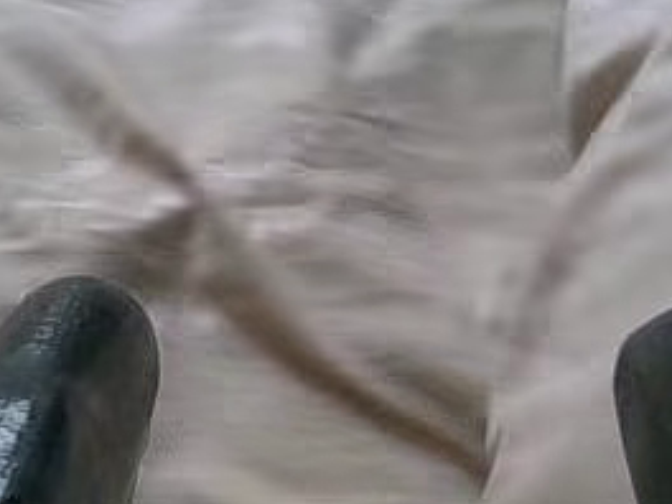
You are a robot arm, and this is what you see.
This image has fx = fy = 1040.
Question: How far away does the surface at (x=663, y=8) sit from the point where this was shot?
Answer: about 15.0 inches

Question: Estimate the distance from the camera to the surface at (x=510, y=248).
Answer: about 16.4 inches

Question: Given the surface at (x=8, y=171) and the surface at (x=385, y=347), return the one closer to the camera.
Answer: the surface at (x=385, y=347)

Question: Find the depth of the surface at (x=609, y=85).
Answer: about 15.3 inches

